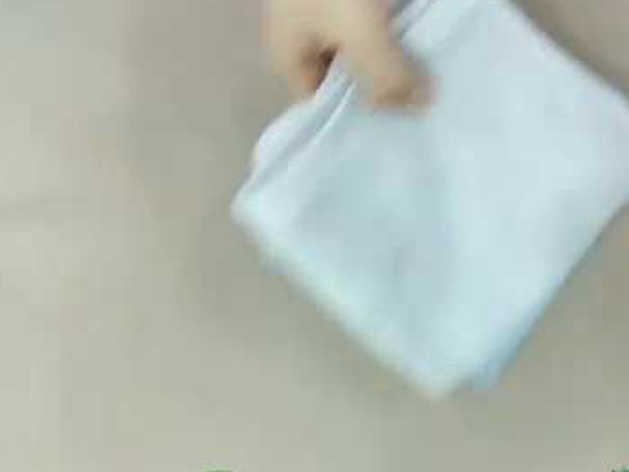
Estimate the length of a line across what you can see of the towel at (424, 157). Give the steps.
Physical size ≈ 17.5 cm
Endpoints: (328, 72), (563, 279)
Size in the image = √((563 - 328)² + (279 - 72)²) = 313 px
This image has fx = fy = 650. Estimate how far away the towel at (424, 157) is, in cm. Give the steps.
Distance = focal length · physical size / size in the image = 650 · 17.5 / 313 = 36.3 cm
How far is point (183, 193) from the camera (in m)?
0.42
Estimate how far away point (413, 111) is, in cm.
33.7
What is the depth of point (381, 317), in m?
0.37
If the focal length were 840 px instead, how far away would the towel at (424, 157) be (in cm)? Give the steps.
Distance = focal length · physical size / size in the image = 840 · 17.5 / 313 = 47.0 cm
